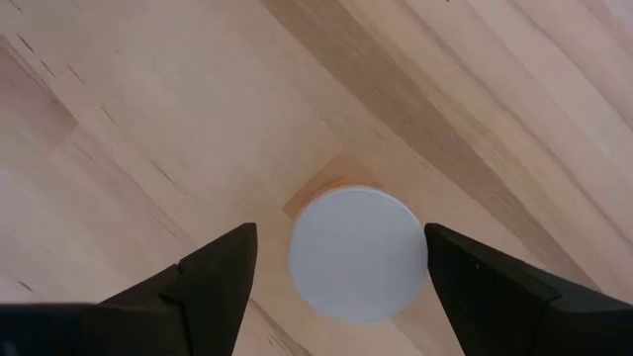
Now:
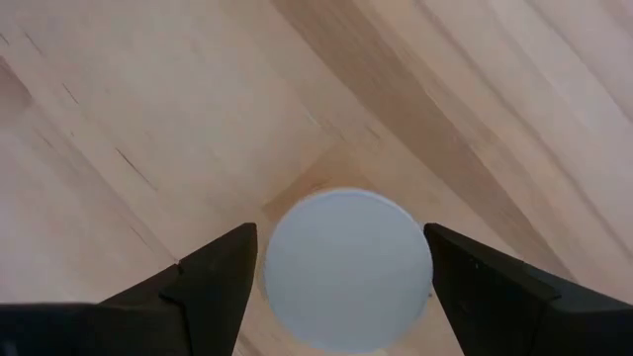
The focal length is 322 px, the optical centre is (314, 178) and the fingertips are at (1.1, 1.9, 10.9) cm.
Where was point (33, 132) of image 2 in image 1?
[78, 150]
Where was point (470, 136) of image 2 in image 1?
[468, 135]
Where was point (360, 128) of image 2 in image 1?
[365, 129]
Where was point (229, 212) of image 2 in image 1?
[251, 210]
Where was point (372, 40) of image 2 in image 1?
[371, 49]
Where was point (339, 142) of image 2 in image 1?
[347, 143]
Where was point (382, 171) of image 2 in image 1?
[388, 168]
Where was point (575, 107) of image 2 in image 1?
[562, 100]
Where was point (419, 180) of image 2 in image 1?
[423, 175]
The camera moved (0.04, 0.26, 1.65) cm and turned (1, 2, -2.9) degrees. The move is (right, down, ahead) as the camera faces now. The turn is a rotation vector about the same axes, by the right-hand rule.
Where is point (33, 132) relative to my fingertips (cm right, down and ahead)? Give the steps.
In image 1: (78, 150)
Lens distortion: small
Corrected for the turn = (78, 150) rotated by (-1, -2, 2.9) degrees = (62, 142)
Shift in x = 62 - 33 = 29 px
Pixels from centre = 62 - 314 = -252 px
Depth = (focal length * move right - pixels from centre * move ahead) / shift = (322 * 0.04 - (-252) * 1.65) / 29 = (12.88 - (-415.8)) / 29 = 428.68 / 29 = 14.8 cm
Right of the camera ~ -13.1 cm
Down from the camera ~ -2.2 cm
From the fingertips = (right, down, depth) - fingertips = (-13.1, -2.2, 14.8) - (1.1, 1.9, 10.9) = (-14.2, -4.1, 3.9) cm
If I closed now, would that point be between the fingertips? no
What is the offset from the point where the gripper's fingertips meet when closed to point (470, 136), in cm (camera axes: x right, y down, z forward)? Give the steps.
In image 1: (468, 135)
Lens distortion: small
Corrected for the turn = (468, 135) rotated by (-1, -2, 2.9) degrees = (456, 149)
Shift in x = 456 - 470 = -14 px
Pixels from centre = 456 - 314 = 142 px
Depth = (focal length * move right - pixels from centre * move ahead) / shift = (322 * 0.04 - 142 * 1.65) / (-14) = (12.88 - 234.3) / (-14) = -221.42 / (-14) = 15.8 cm
Right of the camera = (x - centre x) * depth / focal length = (470 - 314) * 15.8 / 322 = 7.7 cm
Down from the camera = (y - centre y) * depth / focal length = (136 - 178) * 15.8 / 322 = -2.1 cm
From the fingertips = (right, down, depth) - fingertips = (7.7, -2.1, 15.8) - (1.1, 1.9, 10.9) = (6.6, -4.0, 4.9) cm
If I closed now, would that point be between the fingertips? no
